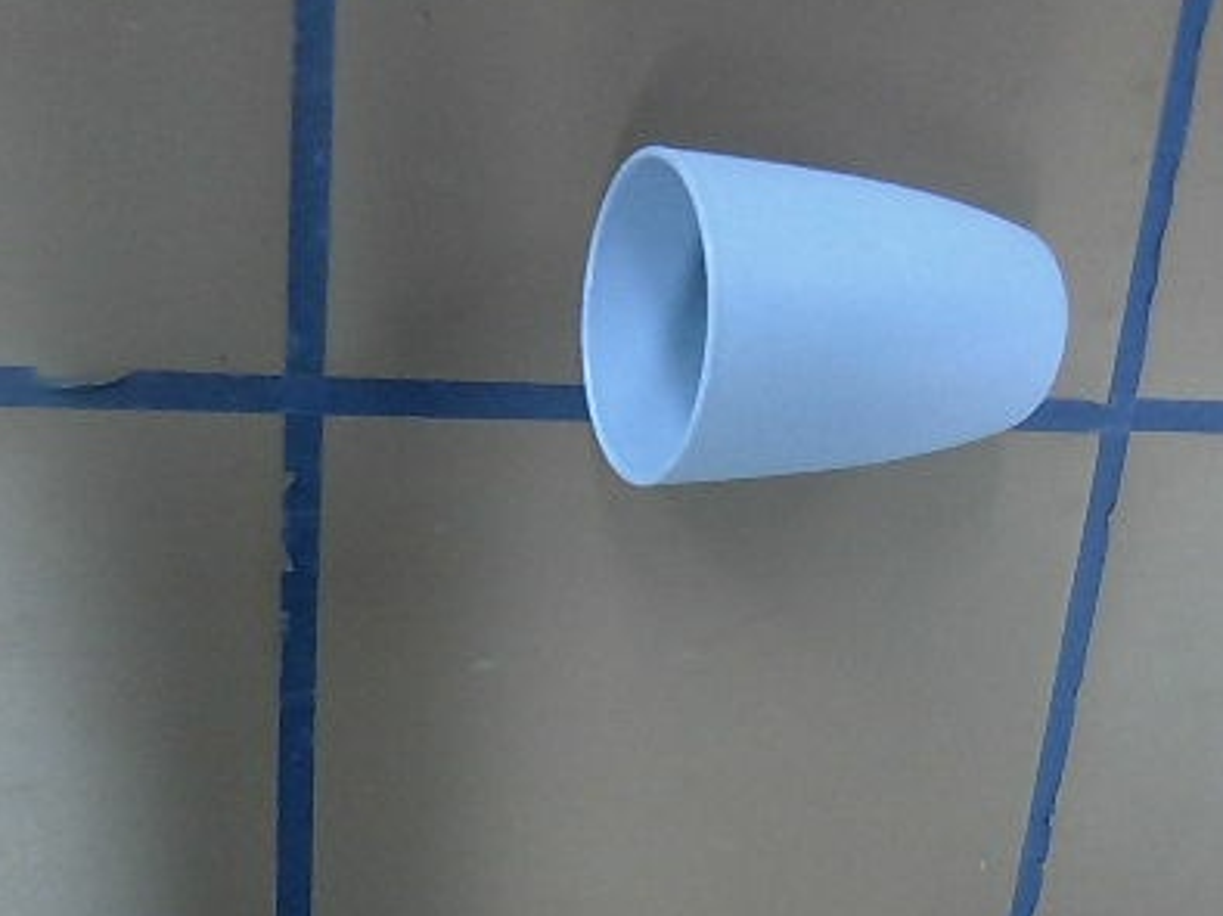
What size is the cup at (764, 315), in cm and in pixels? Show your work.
Actual span ≈ 12.1 cm
Endpoints: (582, 315), (1066, 315)
Span in the image = 1066 − 582 = 484 px
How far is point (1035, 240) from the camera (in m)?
0.367
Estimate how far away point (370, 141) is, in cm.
35.1
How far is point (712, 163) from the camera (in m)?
0.330
